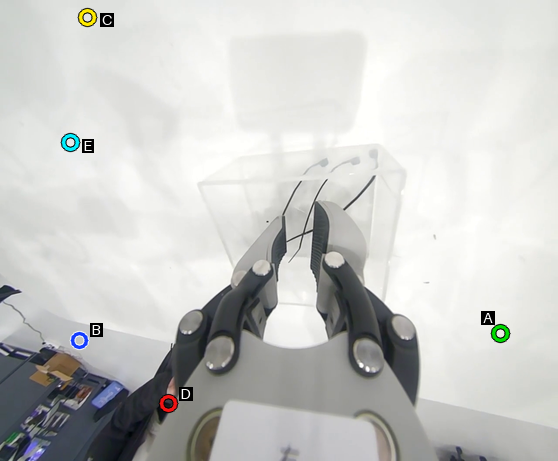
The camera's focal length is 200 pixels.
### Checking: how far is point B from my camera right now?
About 2447mm.

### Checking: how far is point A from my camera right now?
About 170mm.

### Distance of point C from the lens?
About 101mm.

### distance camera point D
About 739mm.

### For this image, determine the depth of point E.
About 144mm.

